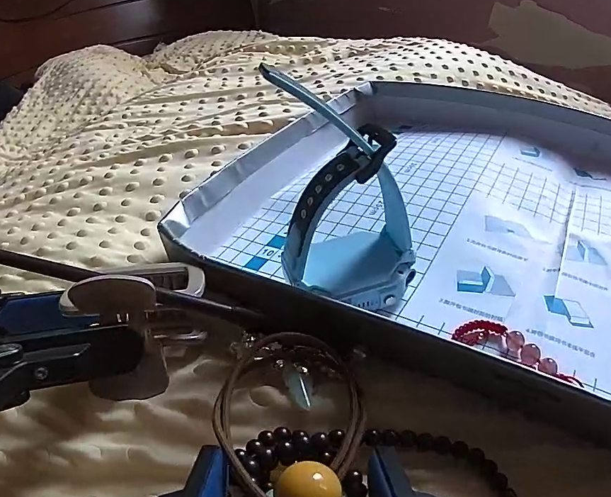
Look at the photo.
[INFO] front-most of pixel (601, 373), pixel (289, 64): pixel (601, 373)
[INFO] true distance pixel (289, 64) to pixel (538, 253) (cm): 49.0
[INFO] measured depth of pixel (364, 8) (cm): 119.6
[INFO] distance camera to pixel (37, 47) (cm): 96.3
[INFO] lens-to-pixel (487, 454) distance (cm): 11.9
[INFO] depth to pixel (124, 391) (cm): 14.7
